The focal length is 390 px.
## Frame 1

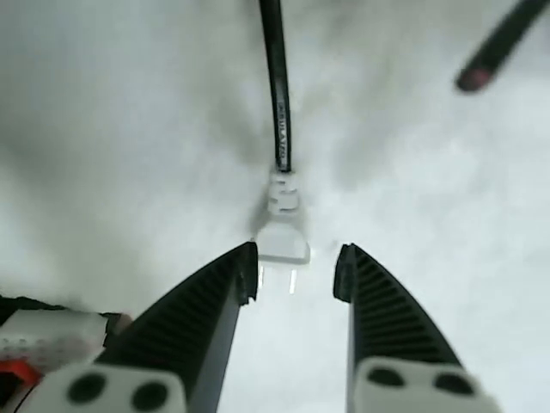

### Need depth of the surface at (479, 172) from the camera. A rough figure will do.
12 centimeters

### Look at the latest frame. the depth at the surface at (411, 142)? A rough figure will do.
12 centimeters

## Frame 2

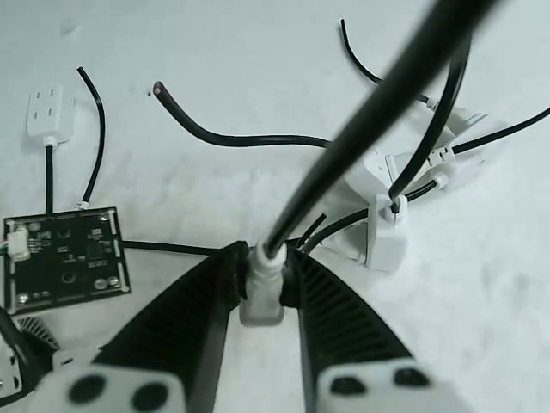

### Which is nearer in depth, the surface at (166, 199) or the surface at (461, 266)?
the surface at (461, 266)

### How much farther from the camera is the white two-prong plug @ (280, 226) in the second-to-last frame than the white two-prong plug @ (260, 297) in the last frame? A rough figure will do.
2 centimeters

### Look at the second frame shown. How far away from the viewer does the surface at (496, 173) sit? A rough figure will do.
26 centimeters

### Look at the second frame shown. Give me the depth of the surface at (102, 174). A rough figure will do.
31 centimeters

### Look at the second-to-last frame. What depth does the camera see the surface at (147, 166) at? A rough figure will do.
14 centimeters

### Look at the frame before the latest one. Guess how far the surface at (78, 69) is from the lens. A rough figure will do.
13 centimeters

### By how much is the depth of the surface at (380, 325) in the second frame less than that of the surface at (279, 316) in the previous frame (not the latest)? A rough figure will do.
8 centimeters

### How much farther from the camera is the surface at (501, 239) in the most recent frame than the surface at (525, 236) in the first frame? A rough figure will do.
11 centimeters

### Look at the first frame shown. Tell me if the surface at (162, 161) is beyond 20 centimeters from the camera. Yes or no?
no

